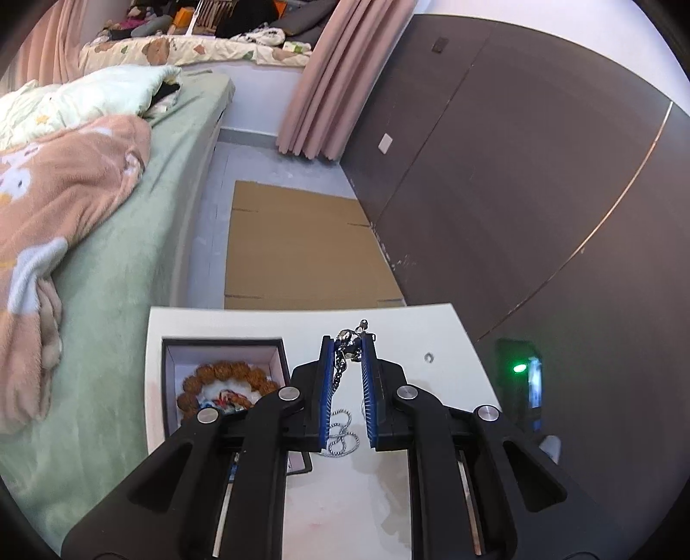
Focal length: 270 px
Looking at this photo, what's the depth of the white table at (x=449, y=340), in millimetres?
380 mm
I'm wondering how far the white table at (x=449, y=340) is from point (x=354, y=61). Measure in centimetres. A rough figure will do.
145 cm
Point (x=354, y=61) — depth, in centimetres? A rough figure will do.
108 cm
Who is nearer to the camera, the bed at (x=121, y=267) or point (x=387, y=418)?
Point (x=387, y=418)
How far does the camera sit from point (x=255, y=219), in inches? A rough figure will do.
42 in
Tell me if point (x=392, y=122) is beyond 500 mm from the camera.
Yes
